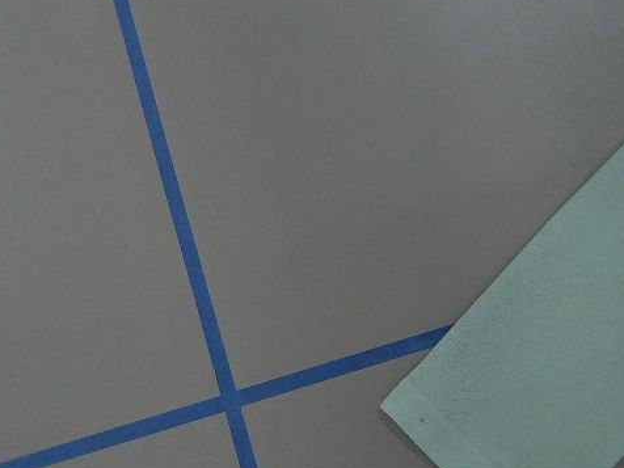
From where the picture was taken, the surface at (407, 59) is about 0.419 m away.
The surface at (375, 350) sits 0.382 m from the camera.
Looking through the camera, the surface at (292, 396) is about 0.375 m away.
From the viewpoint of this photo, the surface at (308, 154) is 0.404 m away.
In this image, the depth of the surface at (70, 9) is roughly 0.418 m.
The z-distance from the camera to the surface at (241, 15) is 0.421 m.
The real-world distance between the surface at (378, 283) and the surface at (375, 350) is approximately 0.042 m.
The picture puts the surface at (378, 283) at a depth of 0.389 m.
